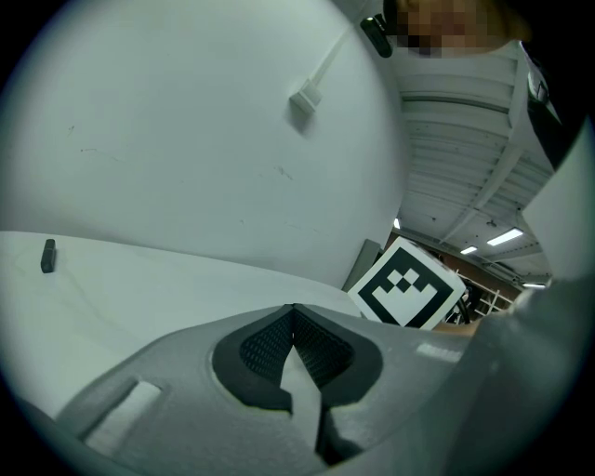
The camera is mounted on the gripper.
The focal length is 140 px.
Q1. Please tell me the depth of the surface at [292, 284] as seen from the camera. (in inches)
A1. 17.5

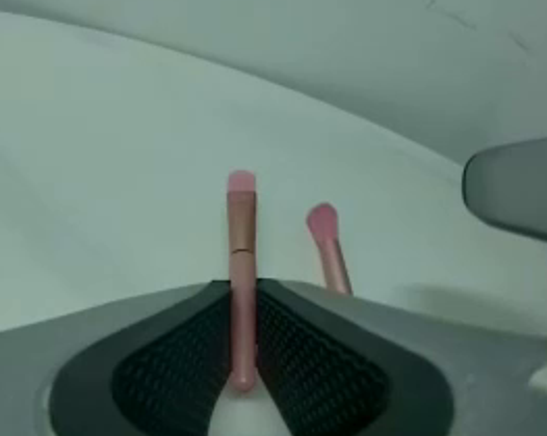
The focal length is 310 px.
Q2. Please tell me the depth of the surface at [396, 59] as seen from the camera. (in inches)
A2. 14.4

